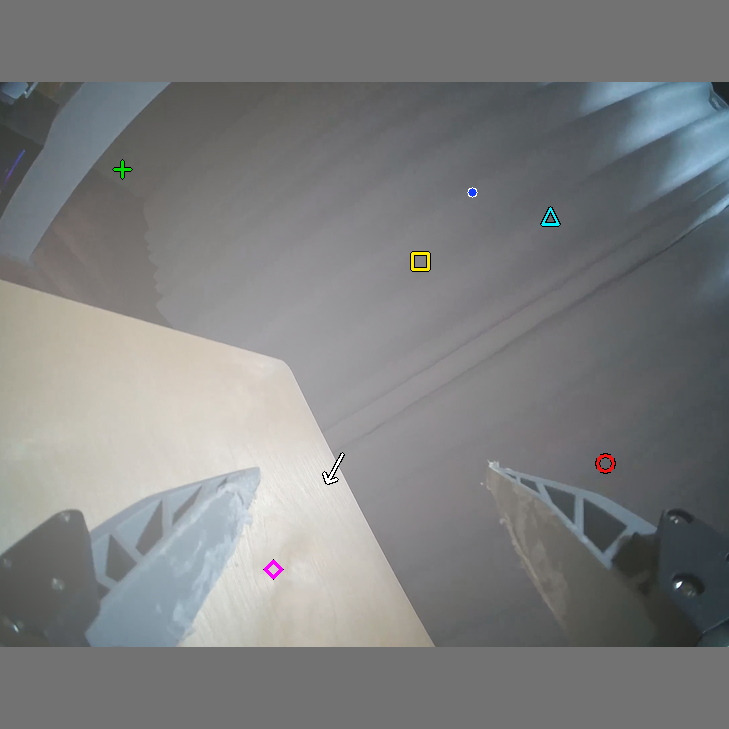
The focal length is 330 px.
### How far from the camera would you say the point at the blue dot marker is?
About 1.047m from the camera.

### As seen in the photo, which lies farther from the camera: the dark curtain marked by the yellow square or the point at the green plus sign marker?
The point at the green plus sign marker sits farther back.

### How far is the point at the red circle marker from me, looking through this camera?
The camera is 0.801m from the point at the red circle marker.

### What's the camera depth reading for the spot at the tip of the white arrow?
0.437m or so.

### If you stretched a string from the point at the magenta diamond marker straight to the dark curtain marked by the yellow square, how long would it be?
approx 0.986m

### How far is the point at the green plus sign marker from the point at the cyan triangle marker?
The distance is about 1.987m.

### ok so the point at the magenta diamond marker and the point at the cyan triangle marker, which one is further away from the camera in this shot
The point at the cyan triangle marker.

